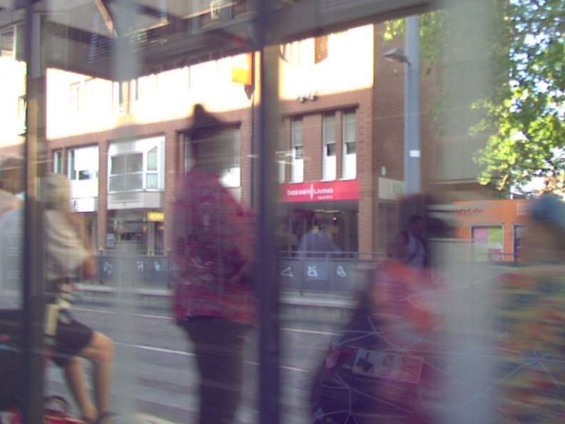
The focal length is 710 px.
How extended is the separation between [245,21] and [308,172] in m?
0.48

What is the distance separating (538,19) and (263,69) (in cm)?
82

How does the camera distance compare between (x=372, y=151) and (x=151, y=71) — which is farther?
(x=372, y=151)

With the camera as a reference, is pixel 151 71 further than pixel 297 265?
No

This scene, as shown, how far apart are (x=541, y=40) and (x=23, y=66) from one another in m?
2.16

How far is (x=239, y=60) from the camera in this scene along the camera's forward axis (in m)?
2.36

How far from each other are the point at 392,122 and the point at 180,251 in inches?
962

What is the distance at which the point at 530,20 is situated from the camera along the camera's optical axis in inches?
71.1

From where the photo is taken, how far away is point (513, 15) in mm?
1789

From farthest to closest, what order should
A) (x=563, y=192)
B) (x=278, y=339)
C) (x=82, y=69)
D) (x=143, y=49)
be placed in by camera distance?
(x=278, y=339) → (x=82, y=69) → (x=143, y=49) → (x=563, y=192)

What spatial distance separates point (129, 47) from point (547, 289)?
1.71 m

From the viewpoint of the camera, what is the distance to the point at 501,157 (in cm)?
176

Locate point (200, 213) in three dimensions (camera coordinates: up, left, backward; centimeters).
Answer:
(-1, 30, -264)

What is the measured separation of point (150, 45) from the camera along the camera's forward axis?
8.83ft

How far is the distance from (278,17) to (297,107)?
0.28m

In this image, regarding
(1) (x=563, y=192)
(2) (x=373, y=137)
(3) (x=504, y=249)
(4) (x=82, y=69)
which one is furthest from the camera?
(2) (x=373, y=137)

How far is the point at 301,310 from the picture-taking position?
12.7 m

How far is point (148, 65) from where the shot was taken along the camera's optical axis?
2.68m

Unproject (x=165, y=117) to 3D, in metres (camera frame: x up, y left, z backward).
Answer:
(0.35, 0.45, -2.74)

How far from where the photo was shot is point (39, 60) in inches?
122

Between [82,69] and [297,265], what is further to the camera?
[297,265]

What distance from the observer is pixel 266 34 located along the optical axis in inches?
92.1

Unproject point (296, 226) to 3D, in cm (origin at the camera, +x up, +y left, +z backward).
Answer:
(-4, -4, -215)
